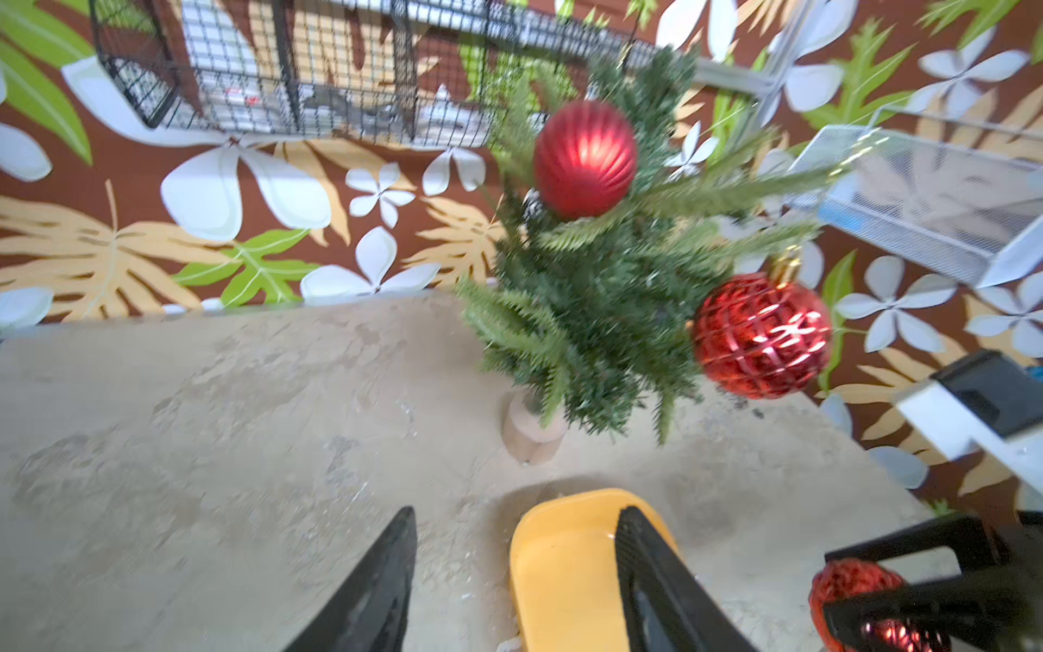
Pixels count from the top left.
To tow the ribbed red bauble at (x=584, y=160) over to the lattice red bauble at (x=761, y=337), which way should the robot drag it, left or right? right
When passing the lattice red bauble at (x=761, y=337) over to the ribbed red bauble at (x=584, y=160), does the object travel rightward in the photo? no
